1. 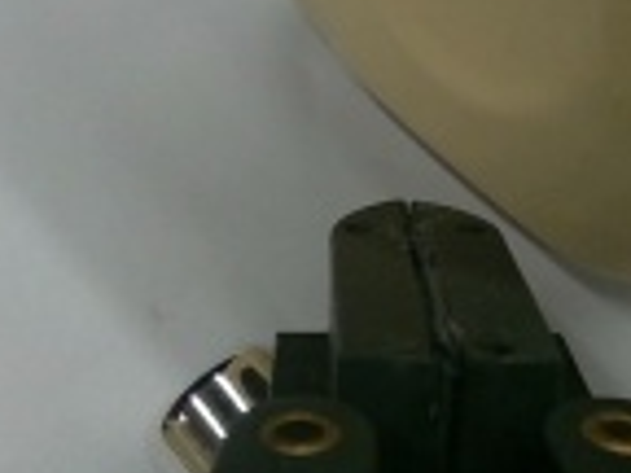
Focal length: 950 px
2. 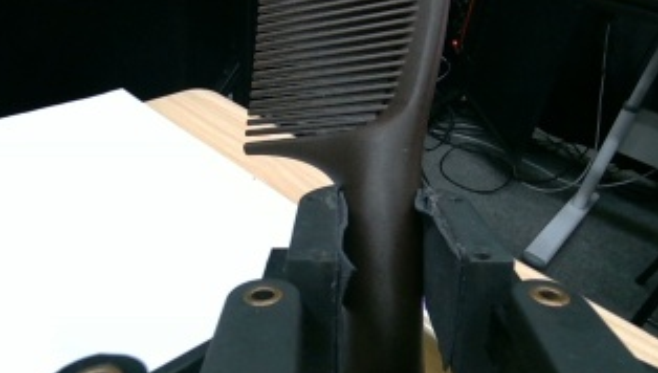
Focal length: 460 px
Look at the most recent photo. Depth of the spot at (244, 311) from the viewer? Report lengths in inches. 2.6
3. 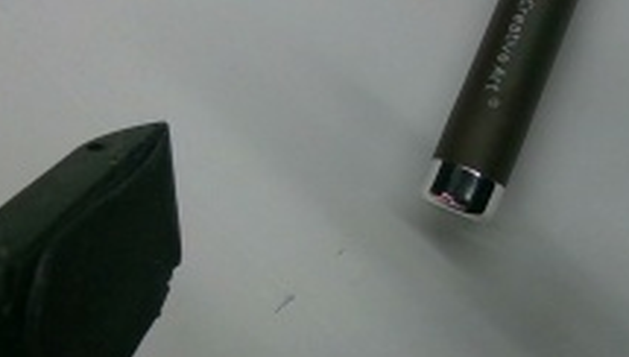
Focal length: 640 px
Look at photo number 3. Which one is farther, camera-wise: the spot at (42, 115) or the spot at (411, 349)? spot at (42, 115)
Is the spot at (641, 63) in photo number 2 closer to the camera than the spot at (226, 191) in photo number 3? no
